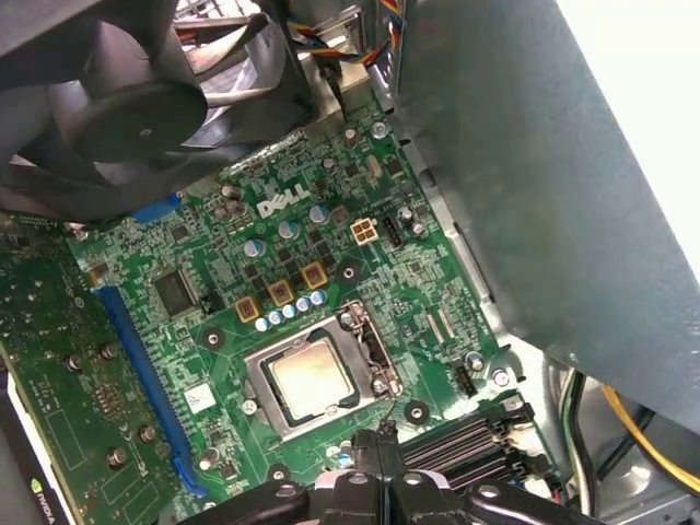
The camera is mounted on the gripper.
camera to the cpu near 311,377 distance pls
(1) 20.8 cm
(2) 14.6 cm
1
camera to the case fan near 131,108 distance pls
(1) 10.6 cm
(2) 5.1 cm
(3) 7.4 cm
1
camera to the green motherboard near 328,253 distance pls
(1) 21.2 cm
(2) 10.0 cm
1
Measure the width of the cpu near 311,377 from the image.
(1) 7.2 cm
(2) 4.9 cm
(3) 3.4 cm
3
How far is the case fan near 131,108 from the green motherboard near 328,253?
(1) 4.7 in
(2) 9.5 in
1
